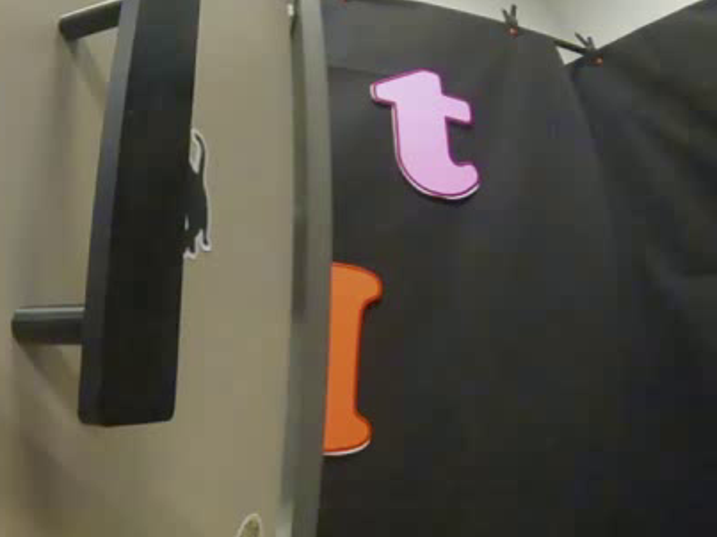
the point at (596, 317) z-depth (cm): 103
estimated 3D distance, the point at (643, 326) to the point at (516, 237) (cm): 31
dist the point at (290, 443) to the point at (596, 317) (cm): 86
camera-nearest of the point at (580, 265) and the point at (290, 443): point at (290, 443)
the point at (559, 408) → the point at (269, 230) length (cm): 81
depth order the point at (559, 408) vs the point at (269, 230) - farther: point at (559, 408)
